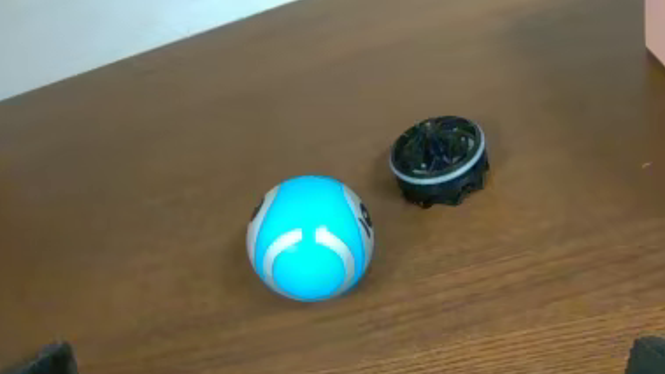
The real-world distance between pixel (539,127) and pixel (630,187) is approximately 0.068 m.
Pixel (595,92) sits 0.326 m from the camera.
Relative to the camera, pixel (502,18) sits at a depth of 0.422 m.
